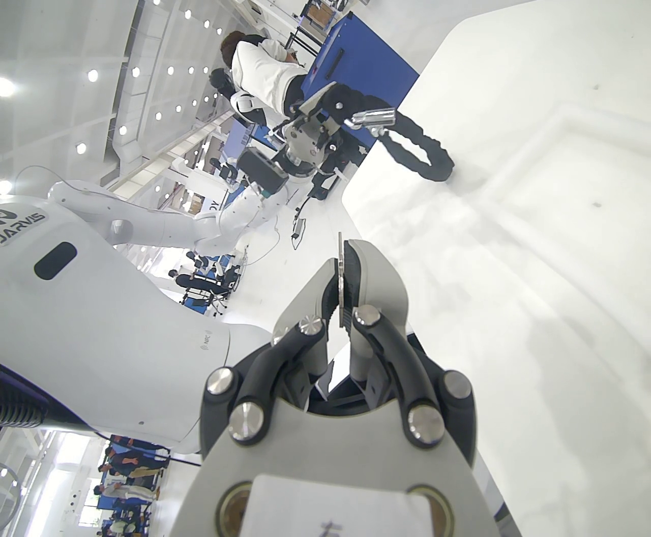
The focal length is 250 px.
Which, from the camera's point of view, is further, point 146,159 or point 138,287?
point 146,159

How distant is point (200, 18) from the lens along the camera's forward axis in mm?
4420

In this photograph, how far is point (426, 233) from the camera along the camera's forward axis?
0.439 m

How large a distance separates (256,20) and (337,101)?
293.94 inches

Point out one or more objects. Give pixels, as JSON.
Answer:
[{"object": "key blade", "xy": [340, 254]}, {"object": "lock", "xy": [422, 152]}]

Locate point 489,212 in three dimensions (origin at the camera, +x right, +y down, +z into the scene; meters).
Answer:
(0.227, -0.068, 0.351)

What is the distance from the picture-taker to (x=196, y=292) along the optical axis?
3945mm

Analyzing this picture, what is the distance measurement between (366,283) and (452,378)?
45 mm

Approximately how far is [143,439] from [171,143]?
259.97 inches

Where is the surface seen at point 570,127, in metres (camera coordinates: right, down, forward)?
(0.306, -0.170, 0.296)

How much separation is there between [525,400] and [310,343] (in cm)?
28.5

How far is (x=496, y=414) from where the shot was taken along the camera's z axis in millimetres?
256

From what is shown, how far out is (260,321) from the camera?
9.193 ft

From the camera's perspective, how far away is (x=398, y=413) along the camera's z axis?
0.206 feet

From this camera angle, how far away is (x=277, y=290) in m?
2.815

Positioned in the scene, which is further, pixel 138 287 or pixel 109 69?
pixel 109 69

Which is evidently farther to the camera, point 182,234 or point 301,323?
point 182,234

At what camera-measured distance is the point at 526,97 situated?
1.212 ft
